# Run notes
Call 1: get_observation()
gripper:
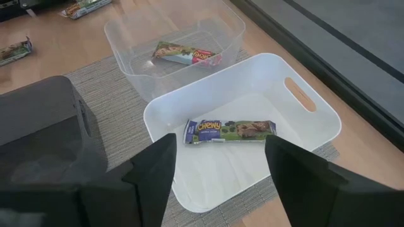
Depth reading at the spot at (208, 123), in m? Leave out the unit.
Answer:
0.296
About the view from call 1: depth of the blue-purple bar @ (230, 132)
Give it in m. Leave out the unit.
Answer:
0.287
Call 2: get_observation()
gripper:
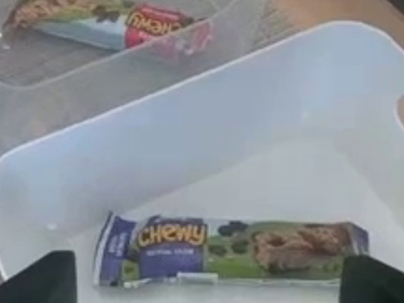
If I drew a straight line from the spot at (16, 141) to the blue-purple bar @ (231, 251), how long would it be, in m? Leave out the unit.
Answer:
0.134
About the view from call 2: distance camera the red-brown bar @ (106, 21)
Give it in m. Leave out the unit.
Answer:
0.374
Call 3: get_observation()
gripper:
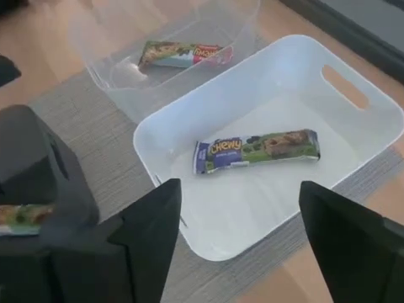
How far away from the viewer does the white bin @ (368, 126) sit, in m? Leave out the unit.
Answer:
0.248
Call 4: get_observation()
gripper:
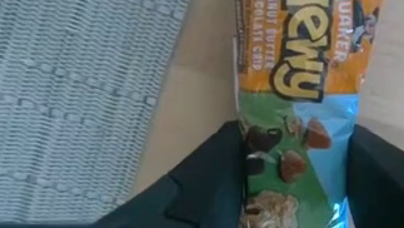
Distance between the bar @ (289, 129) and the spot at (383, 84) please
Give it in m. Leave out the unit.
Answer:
0.043
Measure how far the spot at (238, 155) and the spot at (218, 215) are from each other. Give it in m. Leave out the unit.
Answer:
0.020
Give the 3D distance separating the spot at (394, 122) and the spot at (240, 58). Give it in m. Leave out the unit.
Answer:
0.057
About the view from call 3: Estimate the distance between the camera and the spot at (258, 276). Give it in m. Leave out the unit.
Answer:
0.244
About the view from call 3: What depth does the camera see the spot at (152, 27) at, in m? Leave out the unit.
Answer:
0.429
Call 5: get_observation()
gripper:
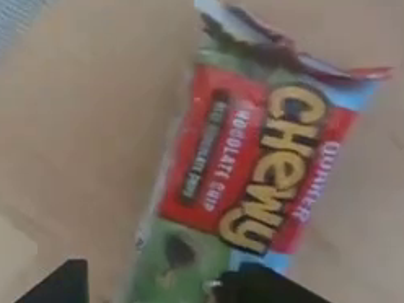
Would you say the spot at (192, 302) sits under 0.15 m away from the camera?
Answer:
yes
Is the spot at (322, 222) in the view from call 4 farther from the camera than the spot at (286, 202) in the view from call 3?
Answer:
no
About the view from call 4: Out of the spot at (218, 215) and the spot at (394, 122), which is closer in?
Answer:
spot at (218, 215)
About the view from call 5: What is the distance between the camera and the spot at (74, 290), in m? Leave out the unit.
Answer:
0.081
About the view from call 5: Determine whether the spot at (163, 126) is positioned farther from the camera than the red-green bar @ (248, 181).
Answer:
yes
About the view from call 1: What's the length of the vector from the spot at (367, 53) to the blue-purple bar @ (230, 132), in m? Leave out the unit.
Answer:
1.517
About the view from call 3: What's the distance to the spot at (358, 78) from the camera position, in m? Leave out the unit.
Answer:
0.238
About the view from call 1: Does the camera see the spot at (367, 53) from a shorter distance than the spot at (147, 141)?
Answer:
no
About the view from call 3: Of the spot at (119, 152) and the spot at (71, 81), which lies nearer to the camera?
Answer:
spot at (119, 152)
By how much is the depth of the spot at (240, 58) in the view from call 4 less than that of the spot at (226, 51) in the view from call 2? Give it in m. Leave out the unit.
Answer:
0.288
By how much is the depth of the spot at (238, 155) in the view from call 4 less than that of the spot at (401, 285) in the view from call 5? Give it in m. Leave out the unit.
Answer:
0.040
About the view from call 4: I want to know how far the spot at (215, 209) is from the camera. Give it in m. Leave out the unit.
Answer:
0.070
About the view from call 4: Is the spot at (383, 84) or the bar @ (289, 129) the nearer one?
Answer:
bar @ (289, 129)
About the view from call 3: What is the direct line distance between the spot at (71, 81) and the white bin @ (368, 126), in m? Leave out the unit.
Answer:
0.389
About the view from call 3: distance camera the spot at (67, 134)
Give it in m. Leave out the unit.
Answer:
0.359
